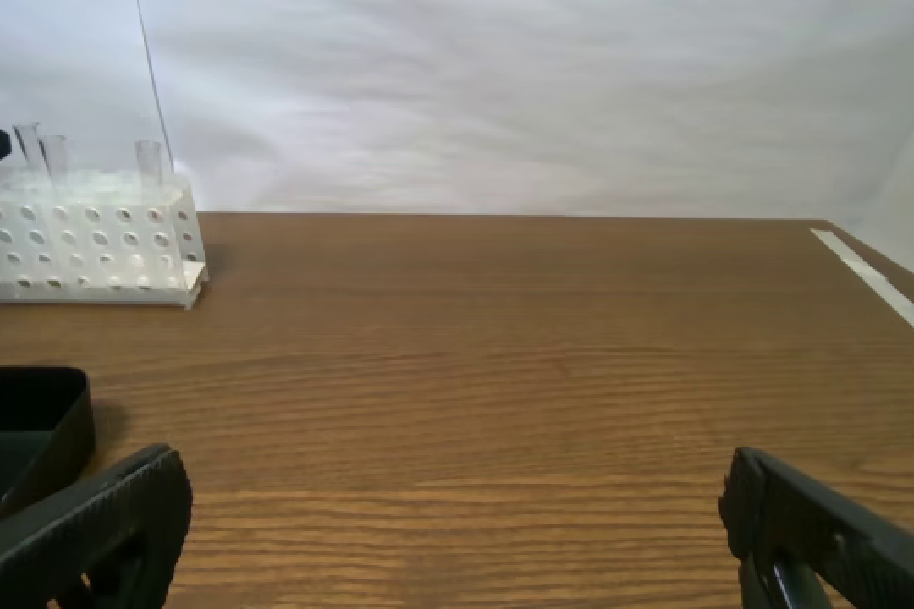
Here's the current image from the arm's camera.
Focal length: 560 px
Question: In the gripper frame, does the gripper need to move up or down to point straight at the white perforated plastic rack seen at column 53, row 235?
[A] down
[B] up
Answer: A

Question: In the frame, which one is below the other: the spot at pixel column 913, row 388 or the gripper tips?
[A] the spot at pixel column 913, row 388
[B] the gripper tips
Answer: B

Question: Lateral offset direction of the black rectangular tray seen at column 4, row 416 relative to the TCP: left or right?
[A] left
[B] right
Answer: A

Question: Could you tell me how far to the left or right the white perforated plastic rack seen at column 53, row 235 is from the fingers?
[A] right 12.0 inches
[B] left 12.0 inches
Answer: B

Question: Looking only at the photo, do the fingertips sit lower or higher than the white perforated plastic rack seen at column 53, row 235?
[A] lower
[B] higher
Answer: A

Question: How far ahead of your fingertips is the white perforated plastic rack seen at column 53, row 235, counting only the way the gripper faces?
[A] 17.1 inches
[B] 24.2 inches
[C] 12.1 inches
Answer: C

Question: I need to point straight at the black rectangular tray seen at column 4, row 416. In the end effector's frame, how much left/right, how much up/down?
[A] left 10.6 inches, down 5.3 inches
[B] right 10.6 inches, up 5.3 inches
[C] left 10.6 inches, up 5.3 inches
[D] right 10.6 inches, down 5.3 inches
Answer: A

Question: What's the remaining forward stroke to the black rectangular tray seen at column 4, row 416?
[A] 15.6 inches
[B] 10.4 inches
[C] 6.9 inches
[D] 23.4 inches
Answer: C

